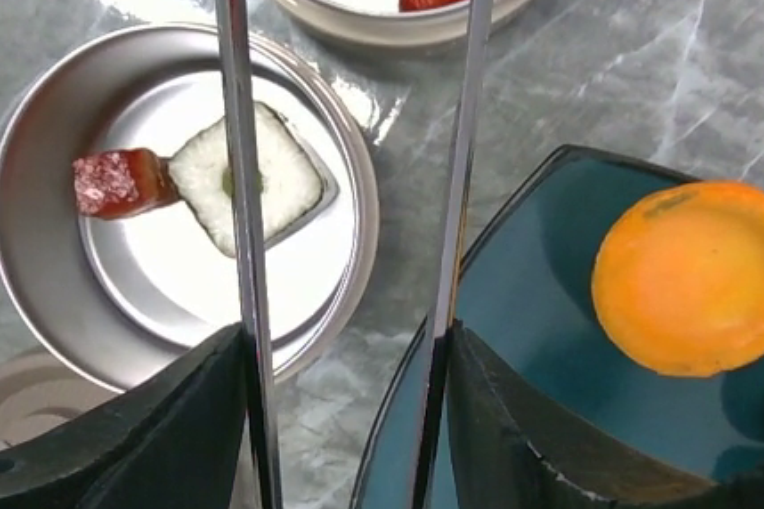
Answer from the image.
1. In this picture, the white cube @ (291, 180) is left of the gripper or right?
left
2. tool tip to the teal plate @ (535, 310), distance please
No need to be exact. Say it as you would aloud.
one hundred five millimetres
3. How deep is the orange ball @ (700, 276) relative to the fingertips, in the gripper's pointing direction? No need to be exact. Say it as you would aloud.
forty-nine millimetres
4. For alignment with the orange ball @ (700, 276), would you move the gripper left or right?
right
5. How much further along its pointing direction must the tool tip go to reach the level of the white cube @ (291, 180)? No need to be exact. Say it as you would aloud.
seventy-eight millimetres
